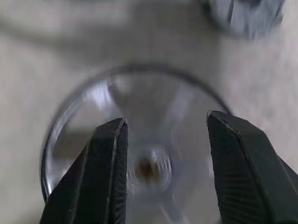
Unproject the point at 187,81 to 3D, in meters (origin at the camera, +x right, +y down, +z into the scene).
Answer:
(0.019, -0.015, 0.161)

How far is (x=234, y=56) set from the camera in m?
0.178

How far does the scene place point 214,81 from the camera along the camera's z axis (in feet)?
0.553

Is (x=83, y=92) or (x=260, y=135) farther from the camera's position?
(x=83, y=92)

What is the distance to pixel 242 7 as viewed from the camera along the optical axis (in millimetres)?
167

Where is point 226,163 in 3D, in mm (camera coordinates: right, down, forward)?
(20, 13, 83)

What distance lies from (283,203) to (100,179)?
0.122 ft

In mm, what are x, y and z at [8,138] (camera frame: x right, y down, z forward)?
(-56, 11, 124)

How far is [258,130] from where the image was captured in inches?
3.14

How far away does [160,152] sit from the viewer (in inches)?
5.69

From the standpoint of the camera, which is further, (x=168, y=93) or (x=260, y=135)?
(x=168, y=93)

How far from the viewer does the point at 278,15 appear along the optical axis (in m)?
0.185

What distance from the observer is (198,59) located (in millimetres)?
167

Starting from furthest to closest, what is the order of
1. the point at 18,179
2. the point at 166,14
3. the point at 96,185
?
1. the point at 166,14
2. the point at 18,179
3. the point at 96,185

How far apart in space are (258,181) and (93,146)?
3.8 centimetres

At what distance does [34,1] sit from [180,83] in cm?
7.8

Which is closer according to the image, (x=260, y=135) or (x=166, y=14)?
(x=260, y=135)

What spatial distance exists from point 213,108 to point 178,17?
2.02 inches

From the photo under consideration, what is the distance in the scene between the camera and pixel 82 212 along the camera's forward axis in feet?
0.206

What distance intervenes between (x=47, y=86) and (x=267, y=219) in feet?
0.338

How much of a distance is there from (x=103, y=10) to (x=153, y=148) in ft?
0.227

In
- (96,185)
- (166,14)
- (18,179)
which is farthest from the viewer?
(166,14)

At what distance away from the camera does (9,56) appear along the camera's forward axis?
0.130 metres
